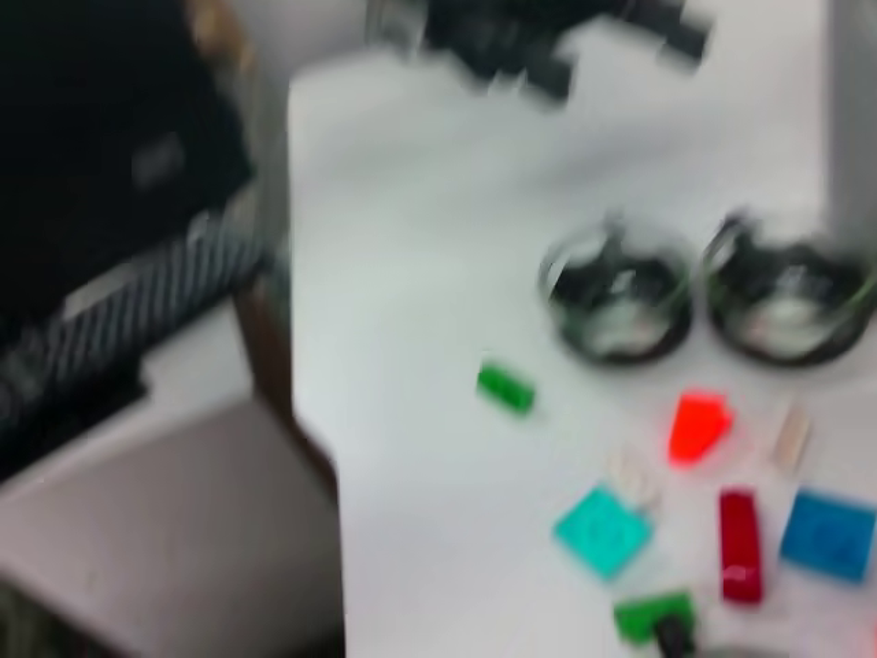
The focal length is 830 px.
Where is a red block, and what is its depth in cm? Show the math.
Position in the image: (742, 544)
Edge pixels: (739, 490), (743, 603)
Apparent span = √((743 − 739)² + (603 − 490)²) = 113 px
Actual span ≈ 5.1 cm
Distance from the camera = focal length × actual span / apparent span = 830 × 5.1 / 113 = 37.5 cm
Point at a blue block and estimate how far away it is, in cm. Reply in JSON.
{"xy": [829, 533], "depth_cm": 34.4}
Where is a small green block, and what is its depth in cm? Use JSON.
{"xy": [498, 383], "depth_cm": 45.5}
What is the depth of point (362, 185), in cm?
64.0
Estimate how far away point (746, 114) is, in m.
0.575
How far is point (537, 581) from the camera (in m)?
0.372
